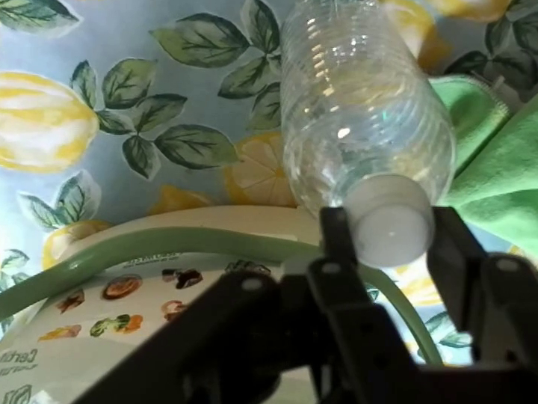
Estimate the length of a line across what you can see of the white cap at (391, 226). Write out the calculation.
Physical size ≈ 2.8 cm
Endpoints: (378, 175), (402, 265)
Size in pixels = sqrt((402 - 378)^2 + (265 - 175)^2) = 93 px
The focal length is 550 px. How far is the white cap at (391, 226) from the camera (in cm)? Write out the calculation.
Depth = focal length * physical size / size in pixels = 550 * 2.8 / 93 = 16.6 cm
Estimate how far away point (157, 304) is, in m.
0.286
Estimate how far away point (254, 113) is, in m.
0.349
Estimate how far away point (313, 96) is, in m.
0.207
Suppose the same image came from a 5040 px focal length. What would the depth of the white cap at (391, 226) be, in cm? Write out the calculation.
Depth = focal length * physical size / size in pixels = 5040 * 2.8 / 93 = 151.7 cm
